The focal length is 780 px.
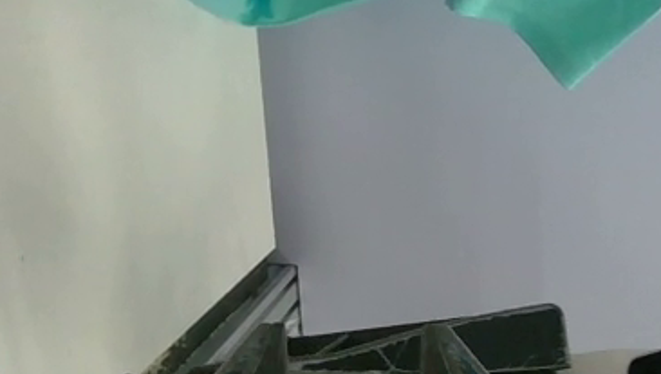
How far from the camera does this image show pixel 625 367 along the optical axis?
10.22 inches

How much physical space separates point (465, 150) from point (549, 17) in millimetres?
246

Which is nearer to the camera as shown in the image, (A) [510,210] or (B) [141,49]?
(B) [141,49]

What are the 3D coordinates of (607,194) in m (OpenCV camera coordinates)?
(0.274, 0.007, 0.761)

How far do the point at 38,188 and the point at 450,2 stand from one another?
301mm

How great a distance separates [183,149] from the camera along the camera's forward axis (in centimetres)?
62.1

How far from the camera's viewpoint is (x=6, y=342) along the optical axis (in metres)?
0.417

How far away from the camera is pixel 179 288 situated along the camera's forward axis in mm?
611

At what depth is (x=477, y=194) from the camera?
79.6cm

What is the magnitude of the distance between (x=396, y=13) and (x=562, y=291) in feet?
1.084

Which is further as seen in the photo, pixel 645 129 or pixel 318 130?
pixel 318 130

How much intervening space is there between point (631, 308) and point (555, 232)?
0.113 m

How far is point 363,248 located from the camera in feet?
2.777

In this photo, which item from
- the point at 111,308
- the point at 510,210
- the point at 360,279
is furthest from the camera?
the point at 360,279

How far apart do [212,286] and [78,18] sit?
10.56 inches

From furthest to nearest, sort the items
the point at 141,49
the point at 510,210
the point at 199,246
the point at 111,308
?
the point at 510,210 > the point at 199,246 > the point at 141,49 > the point at 111,308

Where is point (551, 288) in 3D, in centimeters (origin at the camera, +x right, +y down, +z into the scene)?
(23.2, 10.6, 80.2)

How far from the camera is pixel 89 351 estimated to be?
49.2 centimetres

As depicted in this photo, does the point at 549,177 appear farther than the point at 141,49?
Yes

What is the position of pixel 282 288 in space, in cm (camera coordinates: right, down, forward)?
(-5.0, 10.9, 83.3)

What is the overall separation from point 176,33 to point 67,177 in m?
0.180

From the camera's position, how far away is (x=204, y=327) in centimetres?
66.0

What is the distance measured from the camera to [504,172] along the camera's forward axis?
2.569 feet
